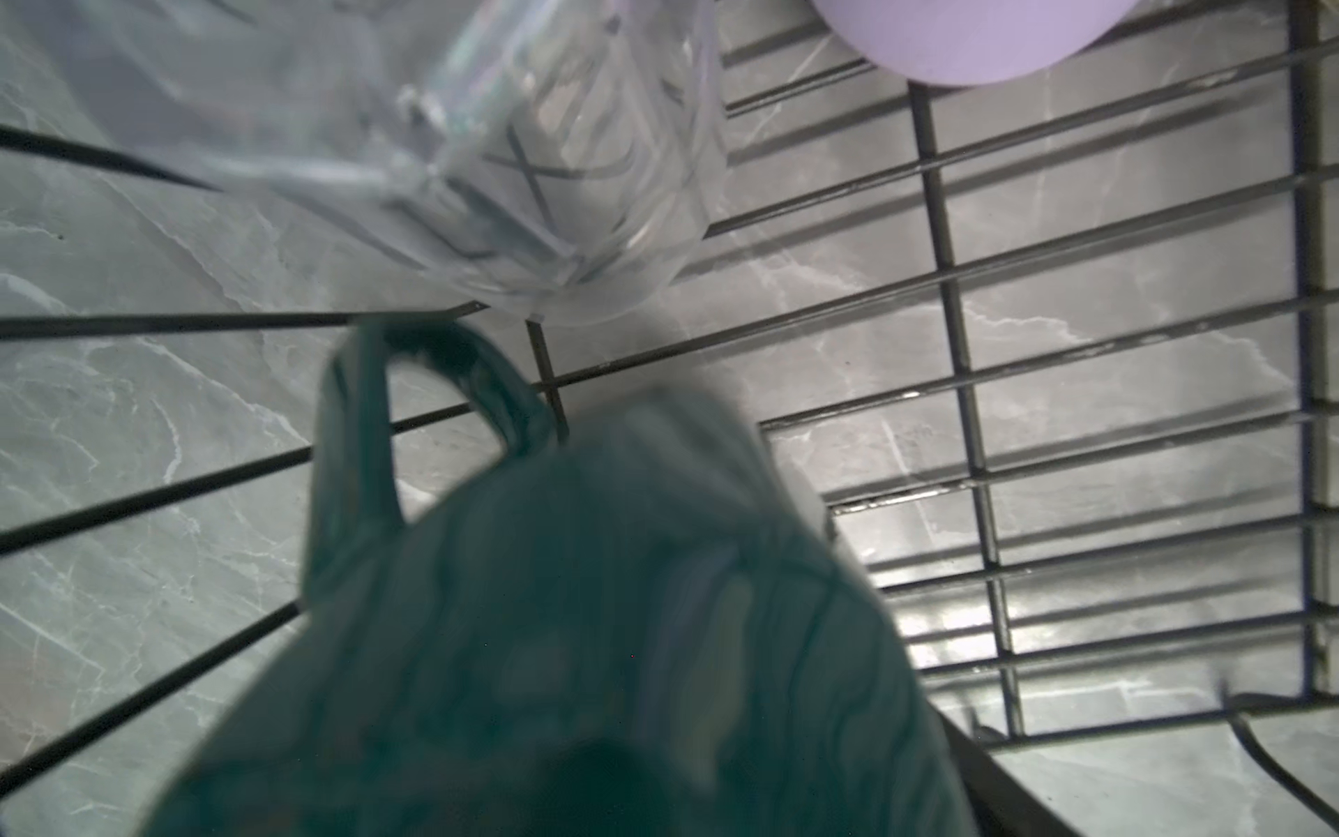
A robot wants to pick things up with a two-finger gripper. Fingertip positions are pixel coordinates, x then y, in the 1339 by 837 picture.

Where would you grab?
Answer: [[1009, 200], [1020, 309]]

